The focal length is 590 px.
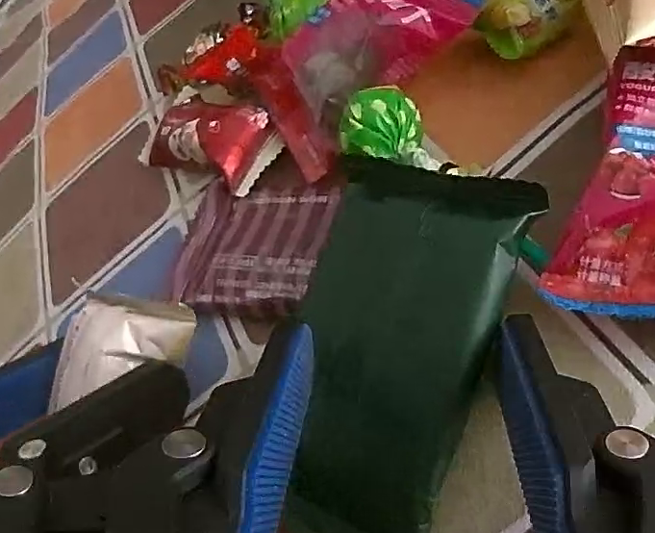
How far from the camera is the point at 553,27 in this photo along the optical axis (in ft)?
0.51

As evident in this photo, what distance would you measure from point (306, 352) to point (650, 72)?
10.0 centimetres

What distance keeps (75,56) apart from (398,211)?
1.007 ft

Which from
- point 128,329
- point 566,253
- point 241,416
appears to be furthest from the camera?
point 128,329

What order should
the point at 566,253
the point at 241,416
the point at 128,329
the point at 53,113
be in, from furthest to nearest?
the point at 53,113 → the point at 128,329 → the point at 566,253 → the point at 241,416

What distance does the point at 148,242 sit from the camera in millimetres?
205

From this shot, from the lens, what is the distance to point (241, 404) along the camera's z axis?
3.70 inches

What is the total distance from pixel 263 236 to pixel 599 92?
0.10m

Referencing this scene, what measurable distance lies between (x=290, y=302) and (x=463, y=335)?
53 mm

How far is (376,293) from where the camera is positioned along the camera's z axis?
0.13 meters

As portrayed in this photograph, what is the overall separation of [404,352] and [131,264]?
0.12 metres

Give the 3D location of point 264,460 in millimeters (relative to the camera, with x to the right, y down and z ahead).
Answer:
(-10, 29, 85)

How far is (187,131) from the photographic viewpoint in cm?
19.3

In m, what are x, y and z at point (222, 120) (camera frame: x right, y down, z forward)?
(-0.035, -0.046, 0.187)

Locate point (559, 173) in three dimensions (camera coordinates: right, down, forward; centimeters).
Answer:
(5.8, -2.2, 14.0)

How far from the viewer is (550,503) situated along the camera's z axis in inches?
2.93

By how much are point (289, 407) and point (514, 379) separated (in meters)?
0.04

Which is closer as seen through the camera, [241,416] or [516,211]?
[241,416]

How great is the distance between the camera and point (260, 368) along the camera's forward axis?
0.10m

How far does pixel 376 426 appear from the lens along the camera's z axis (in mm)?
118

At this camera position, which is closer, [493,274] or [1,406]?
[493,274]

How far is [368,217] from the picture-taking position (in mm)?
132

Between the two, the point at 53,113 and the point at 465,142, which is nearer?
the point at 465,142
